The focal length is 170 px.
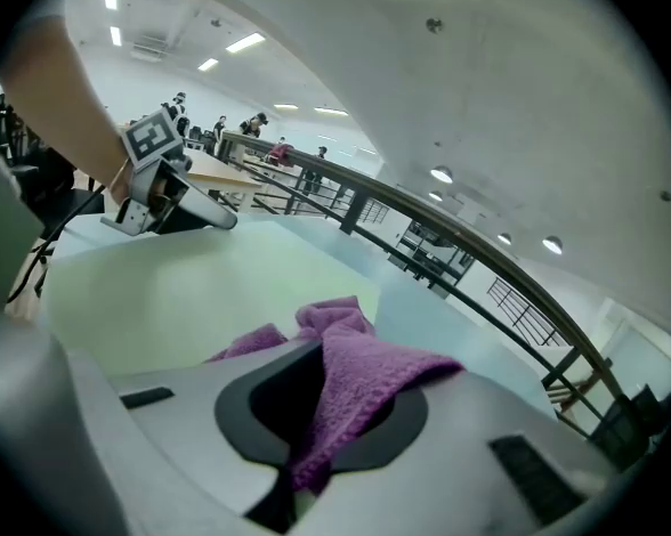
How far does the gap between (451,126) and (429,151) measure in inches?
44.28

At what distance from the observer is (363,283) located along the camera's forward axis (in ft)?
0.864

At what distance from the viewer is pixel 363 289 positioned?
24.9 cm

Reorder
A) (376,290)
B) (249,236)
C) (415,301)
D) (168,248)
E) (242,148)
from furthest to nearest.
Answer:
1. (242,148)
2. (415,301)
3. (376,290)
4. (249,236)
5. (168,248)

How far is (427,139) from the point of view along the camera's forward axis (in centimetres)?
325.0

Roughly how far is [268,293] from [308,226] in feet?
1.487

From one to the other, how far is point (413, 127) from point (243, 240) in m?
4.660

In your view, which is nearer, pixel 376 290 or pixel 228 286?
pixel 228 286

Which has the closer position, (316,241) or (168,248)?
(168,248)

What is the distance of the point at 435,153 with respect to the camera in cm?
359.9

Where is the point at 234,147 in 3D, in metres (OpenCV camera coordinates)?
(-0.931, -1.111, 1.218)

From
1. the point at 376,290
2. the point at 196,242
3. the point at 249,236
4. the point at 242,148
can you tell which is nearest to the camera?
the point at 196,242

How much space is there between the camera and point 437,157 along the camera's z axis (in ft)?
12.215

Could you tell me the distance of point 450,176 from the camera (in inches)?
118.41

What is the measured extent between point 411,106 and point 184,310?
4.263 m

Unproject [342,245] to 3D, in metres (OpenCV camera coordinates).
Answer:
(0.025, -0.075, 0.573)

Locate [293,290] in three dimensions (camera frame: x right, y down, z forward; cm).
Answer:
(-4.4, 2.4, 17.8)

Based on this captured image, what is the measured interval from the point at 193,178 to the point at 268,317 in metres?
0.840

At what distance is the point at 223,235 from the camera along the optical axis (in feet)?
0.656

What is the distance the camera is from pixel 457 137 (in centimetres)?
270.9

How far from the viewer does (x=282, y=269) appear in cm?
19.9

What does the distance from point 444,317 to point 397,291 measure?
0.170 metres

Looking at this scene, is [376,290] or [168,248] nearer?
[168,248]
